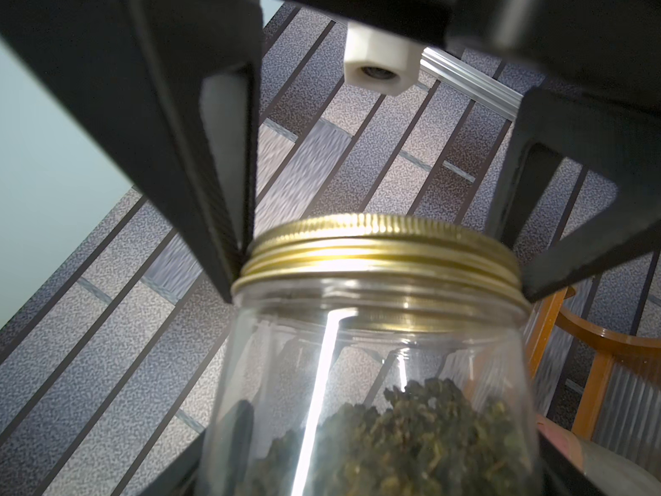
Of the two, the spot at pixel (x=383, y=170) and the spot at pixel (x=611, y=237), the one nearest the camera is the spot at pixel (x=611, y=237).
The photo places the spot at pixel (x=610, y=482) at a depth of 20 cm.
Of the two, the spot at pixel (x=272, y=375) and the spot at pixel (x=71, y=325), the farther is the spot at pixel (x=71, y=325).
